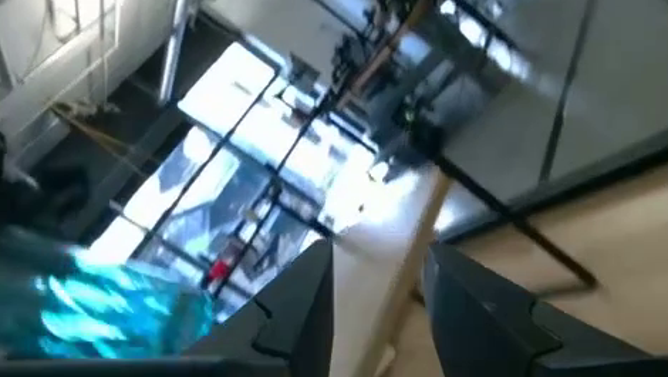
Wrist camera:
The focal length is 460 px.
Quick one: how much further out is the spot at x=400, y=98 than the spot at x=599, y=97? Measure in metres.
1.76
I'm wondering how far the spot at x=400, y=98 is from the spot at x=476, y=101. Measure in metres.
0.65
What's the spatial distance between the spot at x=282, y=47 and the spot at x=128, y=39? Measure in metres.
1.23
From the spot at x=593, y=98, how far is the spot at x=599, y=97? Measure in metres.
0.04
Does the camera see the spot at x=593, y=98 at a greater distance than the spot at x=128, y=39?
no
